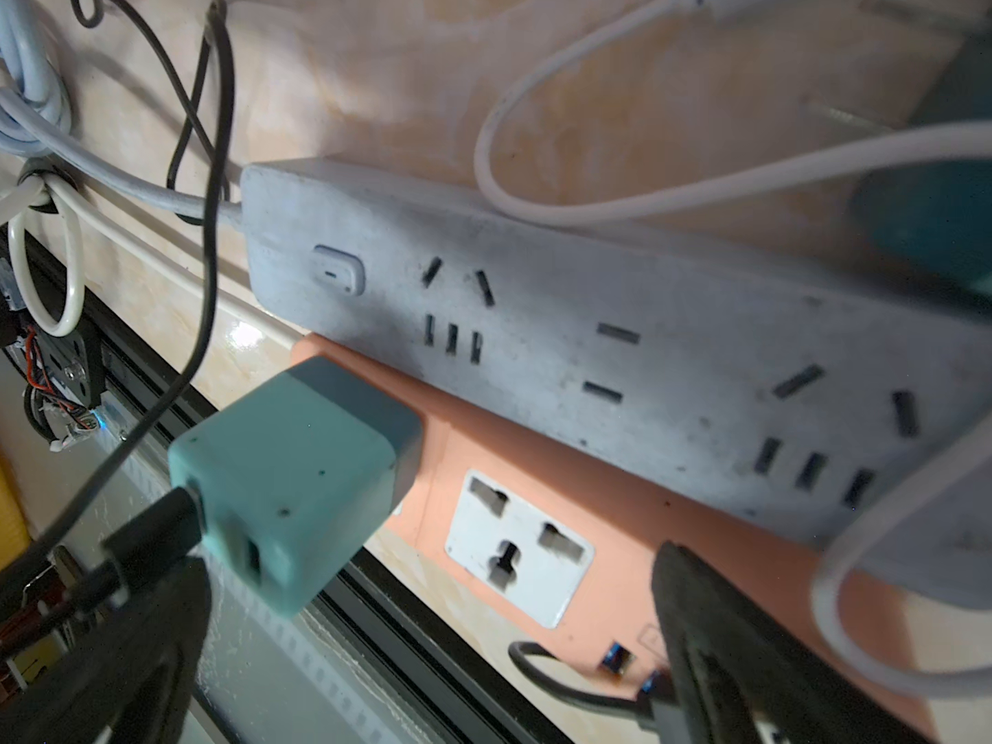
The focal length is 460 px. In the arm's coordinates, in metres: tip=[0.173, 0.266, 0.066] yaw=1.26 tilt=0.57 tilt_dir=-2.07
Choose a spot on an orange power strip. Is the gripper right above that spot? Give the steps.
Orange power strip: at (570, 463)
Where the gripper would land: (494, 497)
Error right in the picture ≈ 0.016 m
Error up in the picture ≈ 0.012 m
Picture right, in the arm's axes = (cos(yaw), sin(yaw)) = (cos(1.26), sin(1.26)) = (0.306, 0.952)
Picture up, in the arm's axes = (-sin(yaw), cos(yaw)) = (-0.952, 0.306)
Move = error right × picture right + error up × picture up = 0.016 × (0.306, 0.952) + 0.012 × (-0.952, 0.306) = (-0.007, 0.019) m
New position = tip + move = (0.173, 0.266) + (-0.007, 0.019) = (0.166, 0.285) m
Distance to move = √((-0.007)² + 0.019²) = 0.02025 m
Lined up (within 0.02 m)? 0.02025 ≥ 0.02, so no
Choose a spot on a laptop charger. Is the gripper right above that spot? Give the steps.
Laptop charger: at (294, 476)
Where the gripper would land: (494, 497)
Error right in the picture ≈ -0.031 m
Error up in the picture ≈ 0.015 m
Picture right, in the arm's axes = (cos(yaw), sin(yaw)) = (cos(1.26), sin(1.26)) = (0.306, 0.952)
Picture up, in the arm's axes = (-sin(yaw), cos(yaw)) = (-0.952, 0.306)
Move = error right × picture right + error up × picture up = -0.031 × (0.306, 0.952) + 0.015 × (-0.952, 0.306) = (-0.024, -0.025) m
New position = tip + move = (0.173, 0.266) + (-0.024, -0.025) = (0.149, 0.241) m
Distance to move = √((-0.024)² + (-0.025)²) = 0.035 m
Lined up (within 0.02 m)? 0.035 ≥ 0.02, so no
